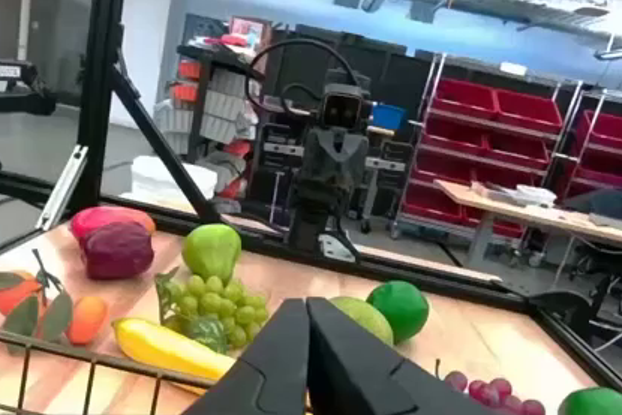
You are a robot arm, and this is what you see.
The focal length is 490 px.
Need the left-right offset of the banana wrt the fingertips. (Unit: mm)
=> Around 98 mm left.
How far does the hand need to go straight ahead to be even with the banana? (Unit: mm)
=> The banana is 251 mm ahead.
How should the TCP move vertically in its camera image, up or down, to point straight at the banana?
=> Down, in its own frame.
